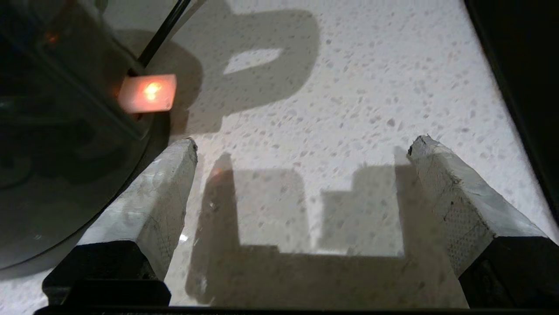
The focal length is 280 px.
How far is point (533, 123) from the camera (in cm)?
12.9
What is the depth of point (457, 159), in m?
0.10
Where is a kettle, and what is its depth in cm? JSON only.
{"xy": [52, 131], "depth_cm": 10.2}
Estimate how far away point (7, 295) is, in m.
0.13
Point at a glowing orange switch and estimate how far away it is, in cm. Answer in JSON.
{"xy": [149, 93], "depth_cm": 12.6}
